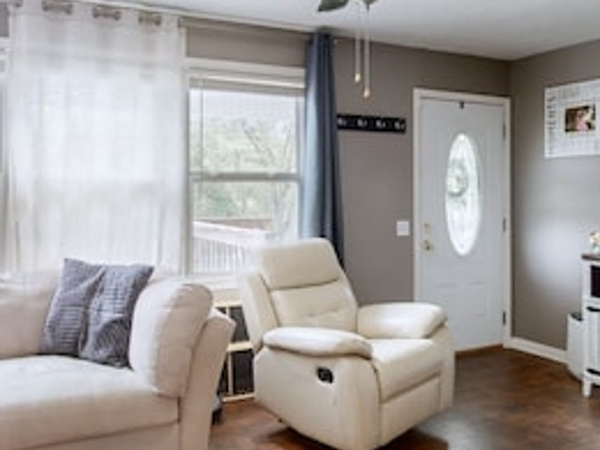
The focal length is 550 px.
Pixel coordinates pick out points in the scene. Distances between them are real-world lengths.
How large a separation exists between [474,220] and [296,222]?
1.62 meters

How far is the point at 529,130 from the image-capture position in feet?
15.4

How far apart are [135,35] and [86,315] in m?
1.69

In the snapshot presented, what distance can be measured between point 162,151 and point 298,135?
1.05m

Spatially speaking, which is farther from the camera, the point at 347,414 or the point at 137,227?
the point at 137,227

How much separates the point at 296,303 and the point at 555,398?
179cm

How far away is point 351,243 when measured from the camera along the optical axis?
4.10 meters

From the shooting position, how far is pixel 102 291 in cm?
262

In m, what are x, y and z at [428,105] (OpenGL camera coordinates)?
(0.97, 0.95, -4.40)

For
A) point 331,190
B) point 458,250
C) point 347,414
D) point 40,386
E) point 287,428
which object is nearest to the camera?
point 40,386

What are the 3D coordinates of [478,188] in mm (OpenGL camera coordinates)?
(1420, 322, -4690)

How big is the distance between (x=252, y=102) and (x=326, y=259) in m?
1.19

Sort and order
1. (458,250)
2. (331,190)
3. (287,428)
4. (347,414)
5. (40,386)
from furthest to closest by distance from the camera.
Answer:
(458,250)
(331,190)
(287,428)
(347,414)
(40,386)

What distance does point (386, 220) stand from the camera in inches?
167

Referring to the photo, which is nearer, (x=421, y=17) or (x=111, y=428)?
(x=111, y=428)

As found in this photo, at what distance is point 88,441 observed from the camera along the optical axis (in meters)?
2.17

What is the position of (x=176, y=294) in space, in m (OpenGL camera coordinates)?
(-0.55, -0.29, -2.36)

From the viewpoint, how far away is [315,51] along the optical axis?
3793mm

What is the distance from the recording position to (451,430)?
317 centimetres

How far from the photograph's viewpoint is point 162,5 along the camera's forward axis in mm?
3242

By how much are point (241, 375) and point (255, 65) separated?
6.67 ft

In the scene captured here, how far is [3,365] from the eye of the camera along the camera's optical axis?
2.35m

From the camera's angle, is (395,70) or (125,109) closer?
(125,109)
